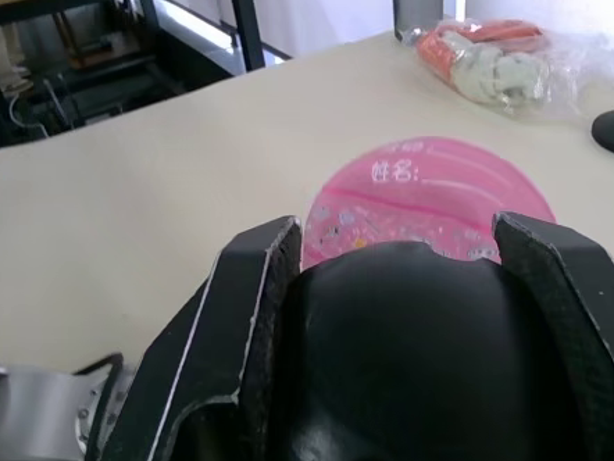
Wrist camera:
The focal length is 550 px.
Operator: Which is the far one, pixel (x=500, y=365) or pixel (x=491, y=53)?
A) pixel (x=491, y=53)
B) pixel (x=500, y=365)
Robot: A
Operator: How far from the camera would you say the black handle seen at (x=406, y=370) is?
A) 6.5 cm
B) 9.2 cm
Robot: A
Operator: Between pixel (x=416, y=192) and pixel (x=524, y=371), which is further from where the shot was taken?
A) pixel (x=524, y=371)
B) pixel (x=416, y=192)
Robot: B
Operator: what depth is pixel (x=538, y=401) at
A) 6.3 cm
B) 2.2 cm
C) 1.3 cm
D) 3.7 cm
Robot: A
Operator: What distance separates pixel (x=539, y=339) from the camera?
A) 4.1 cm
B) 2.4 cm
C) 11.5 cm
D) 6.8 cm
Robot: D
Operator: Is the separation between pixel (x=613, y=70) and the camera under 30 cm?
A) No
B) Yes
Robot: A
